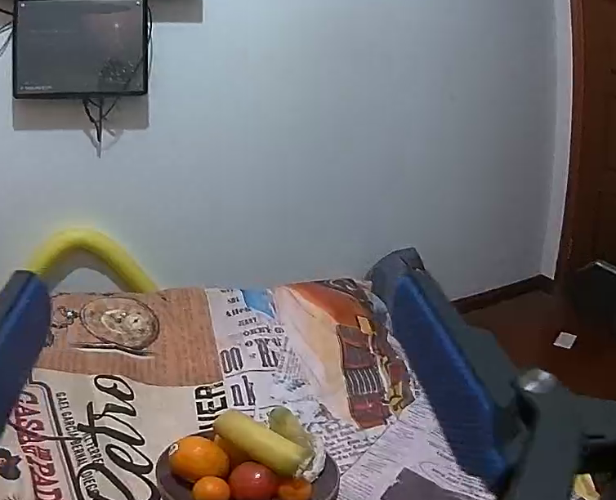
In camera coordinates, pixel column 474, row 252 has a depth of 2.13 metres.
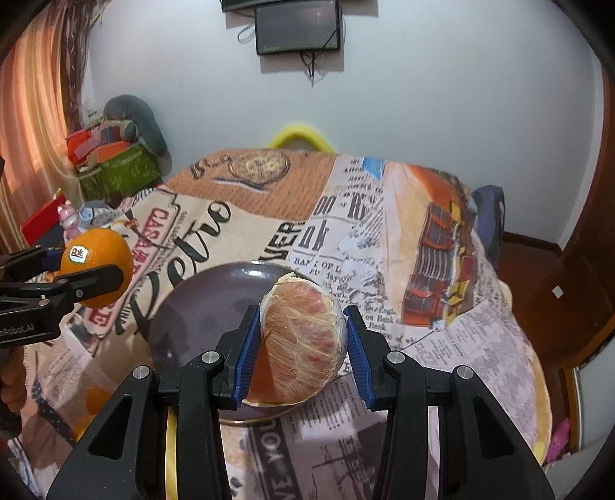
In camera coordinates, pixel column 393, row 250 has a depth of 0.30 metres.
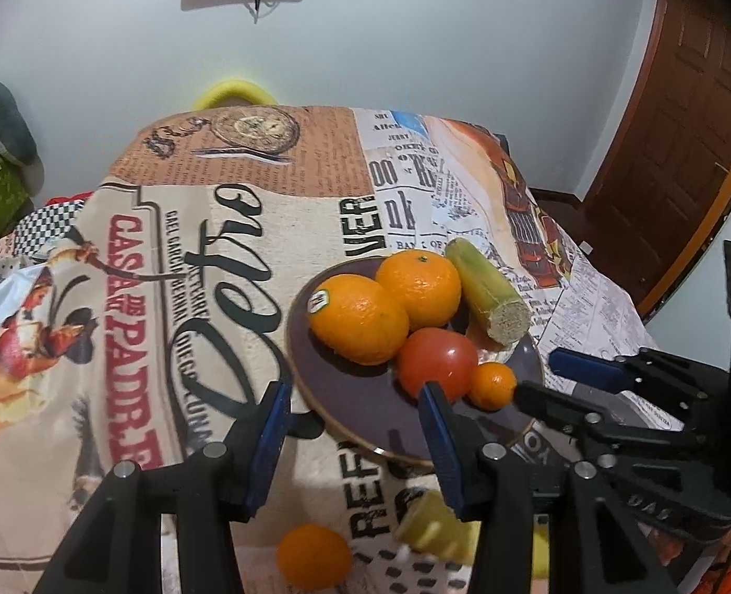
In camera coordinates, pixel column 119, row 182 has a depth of 0.26 metres.
